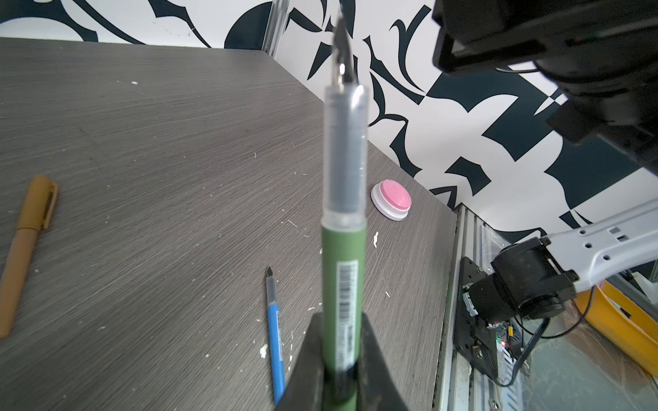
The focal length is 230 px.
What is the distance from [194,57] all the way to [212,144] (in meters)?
0.267

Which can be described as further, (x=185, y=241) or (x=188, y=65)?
(x=188, y=65)

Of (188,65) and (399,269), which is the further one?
(188,65)

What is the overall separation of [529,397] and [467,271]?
180 mm

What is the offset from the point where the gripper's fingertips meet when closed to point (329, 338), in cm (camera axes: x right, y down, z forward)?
(-0.1, -1.4, -3.1)

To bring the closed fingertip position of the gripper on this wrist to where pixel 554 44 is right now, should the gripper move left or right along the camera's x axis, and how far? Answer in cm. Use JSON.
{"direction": "right", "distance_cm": 7.7}

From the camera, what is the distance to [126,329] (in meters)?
0.192

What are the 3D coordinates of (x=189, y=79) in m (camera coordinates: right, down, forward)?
(-0.283, -0.207, 0.437)

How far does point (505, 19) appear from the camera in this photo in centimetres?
7.5

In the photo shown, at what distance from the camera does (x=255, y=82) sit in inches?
21.51

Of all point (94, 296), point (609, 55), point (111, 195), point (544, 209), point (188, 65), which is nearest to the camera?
point (609, 55)

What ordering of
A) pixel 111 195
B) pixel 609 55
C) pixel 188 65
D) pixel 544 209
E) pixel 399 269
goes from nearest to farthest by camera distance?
pixel 609 55 < pixel 111 195 < pixel 399 269 < pixel 188 65 < pixel 544 209

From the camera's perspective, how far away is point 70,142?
26.3 centimetres

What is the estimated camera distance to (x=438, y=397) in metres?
0.281

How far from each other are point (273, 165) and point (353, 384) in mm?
367

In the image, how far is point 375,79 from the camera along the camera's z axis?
24.71 inches

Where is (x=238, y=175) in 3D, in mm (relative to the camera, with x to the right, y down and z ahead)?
(-149, -29, 348)

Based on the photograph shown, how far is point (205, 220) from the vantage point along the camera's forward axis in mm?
281

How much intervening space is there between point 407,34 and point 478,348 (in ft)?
2.013

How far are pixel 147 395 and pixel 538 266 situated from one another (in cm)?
43.6

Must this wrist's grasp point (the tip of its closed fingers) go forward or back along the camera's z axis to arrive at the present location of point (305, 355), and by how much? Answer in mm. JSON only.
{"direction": "back", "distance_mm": 20}

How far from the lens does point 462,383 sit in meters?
0.303

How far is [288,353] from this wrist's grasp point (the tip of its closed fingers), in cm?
17.9

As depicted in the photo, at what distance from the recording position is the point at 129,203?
0.252 meters

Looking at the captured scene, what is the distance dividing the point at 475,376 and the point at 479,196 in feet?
1.403

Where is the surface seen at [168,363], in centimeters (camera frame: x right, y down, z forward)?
(-14.0, 13.0, 19.1)
